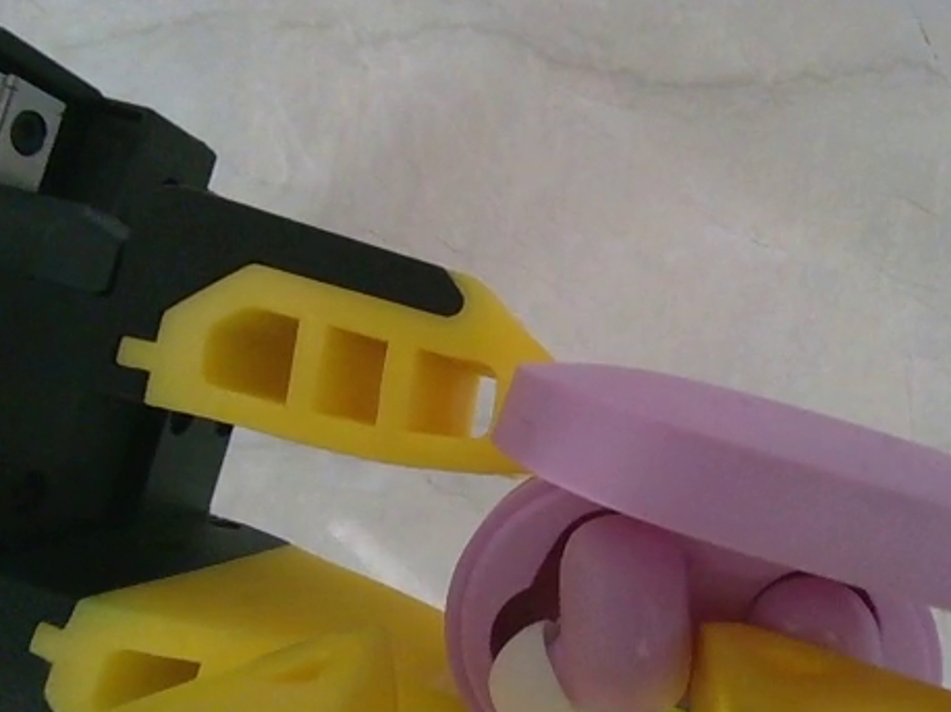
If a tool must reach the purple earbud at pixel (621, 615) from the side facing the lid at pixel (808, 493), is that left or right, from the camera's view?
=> right
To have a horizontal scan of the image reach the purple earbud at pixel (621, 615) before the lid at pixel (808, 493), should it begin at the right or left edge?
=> left
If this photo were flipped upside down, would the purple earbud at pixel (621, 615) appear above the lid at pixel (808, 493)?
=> yes
